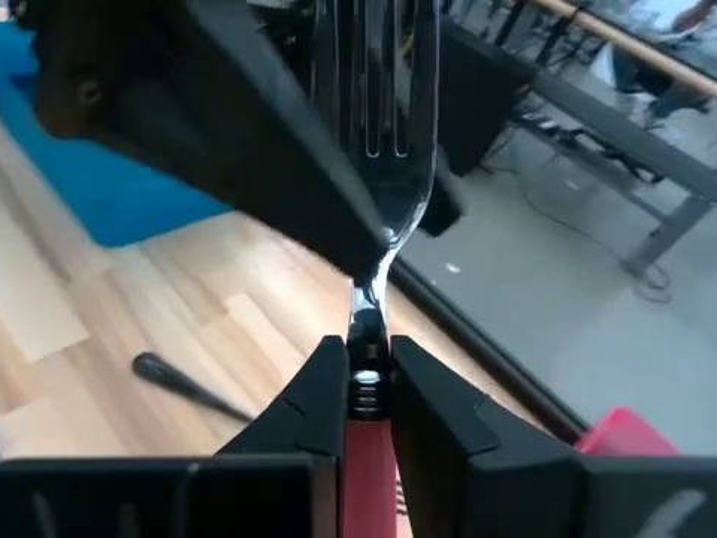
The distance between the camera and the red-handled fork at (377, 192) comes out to 111 mm.
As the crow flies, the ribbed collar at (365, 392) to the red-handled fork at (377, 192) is 45 mm.
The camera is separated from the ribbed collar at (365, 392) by 94 mm.
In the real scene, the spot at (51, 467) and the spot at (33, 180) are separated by 453 mm, point to point.
